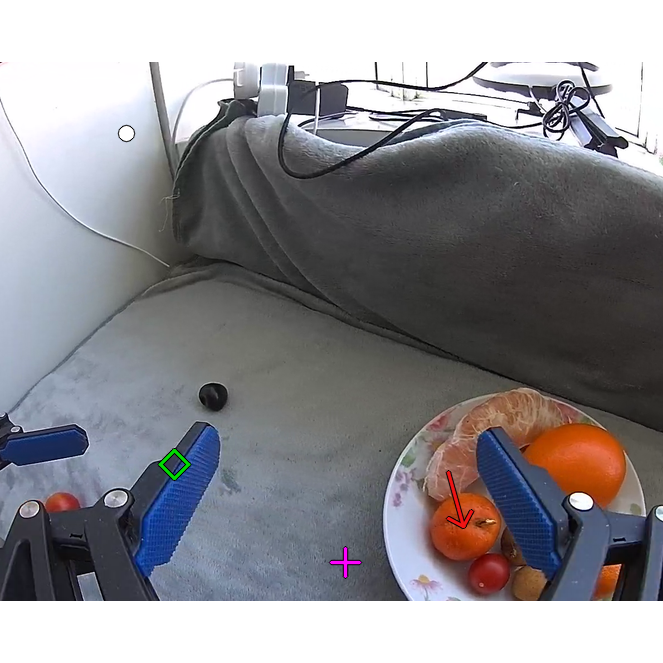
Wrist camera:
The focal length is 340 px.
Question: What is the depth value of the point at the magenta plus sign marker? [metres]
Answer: About 0.175 metres.

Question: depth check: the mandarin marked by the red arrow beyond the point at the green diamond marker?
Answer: yep

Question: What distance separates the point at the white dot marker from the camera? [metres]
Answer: Estimated at 0.335 metres.

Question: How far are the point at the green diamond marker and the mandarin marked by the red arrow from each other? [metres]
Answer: Looks like 0.148 metres.

